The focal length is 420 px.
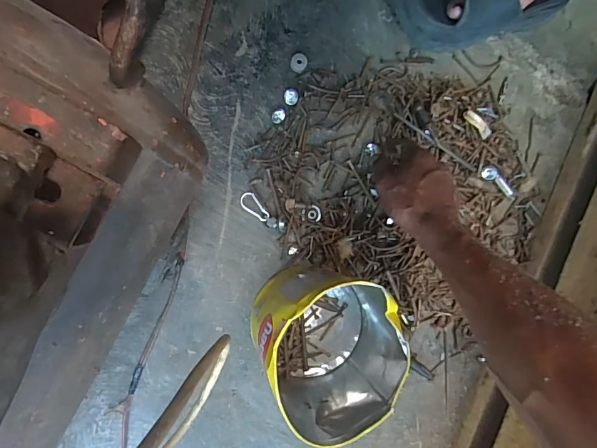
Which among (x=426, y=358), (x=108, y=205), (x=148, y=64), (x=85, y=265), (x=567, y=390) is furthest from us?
(x=426, y=358)

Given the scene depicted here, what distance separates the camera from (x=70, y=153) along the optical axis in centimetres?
18.5

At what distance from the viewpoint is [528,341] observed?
0.285 meters

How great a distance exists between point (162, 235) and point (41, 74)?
131 millimetres

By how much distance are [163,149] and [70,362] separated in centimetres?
15.0

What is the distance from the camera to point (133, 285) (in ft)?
0.928

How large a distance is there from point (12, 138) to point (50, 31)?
9.2cm

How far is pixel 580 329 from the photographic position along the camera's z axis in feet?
0.905

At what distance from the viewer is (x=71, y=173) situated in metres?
0.154

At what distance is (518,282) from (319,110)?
0.321 metres

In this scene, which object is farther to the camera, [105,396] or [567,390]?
[105,396]

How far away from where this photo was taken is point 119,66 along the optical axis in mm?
196

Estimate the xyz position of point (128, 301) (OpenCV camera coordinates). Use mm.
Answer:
(-122, 56, 288)

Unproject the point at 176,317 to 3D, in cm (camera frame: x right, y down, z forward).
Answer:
(-15.3, 11.7, 50.8)

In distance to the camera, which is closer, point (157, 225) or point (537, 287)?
point (157, 225)

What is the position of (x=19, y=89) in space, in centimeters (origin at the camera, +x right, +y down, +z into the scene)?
(-12.7, -6.1, 17.9)

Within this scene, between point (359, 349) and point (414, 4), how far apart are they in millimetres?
439

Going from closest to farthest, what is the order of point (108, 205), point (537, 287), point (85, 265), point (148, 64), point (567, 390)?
point (108, 205)
point (85, 265)
point (567, 390)
point (537, 287)
point (148, 64)

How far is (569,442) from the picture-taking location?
0.252m

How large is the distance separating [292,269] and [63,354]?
327 millimetres

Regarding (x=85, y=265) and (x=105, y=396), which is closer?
(x=85, y=265)

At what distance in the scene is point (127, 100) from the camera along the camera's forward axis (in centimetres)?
22.1

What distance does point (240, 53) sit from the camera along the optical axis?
1.699 feet
